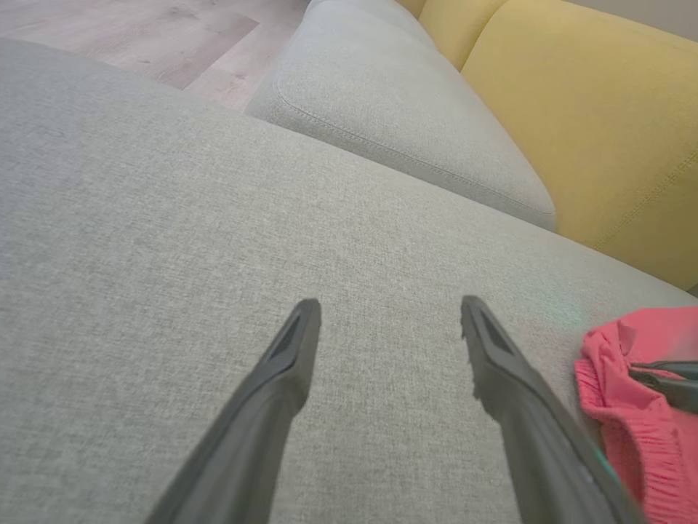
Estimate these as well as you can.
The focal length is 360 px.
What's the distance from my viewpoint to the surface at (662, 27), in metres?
0.904 metres

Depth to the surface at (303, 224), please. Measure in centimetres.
23.3 centimetres

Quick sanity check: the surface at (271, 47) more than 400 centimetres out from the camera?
no

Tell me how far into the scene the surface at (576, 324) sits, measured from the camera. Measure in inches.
10.2 inches

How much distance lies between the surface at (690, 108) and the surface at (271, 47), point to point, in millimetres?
1788 millimetres

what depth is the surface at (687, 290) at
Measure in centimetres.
64.4 centimetres

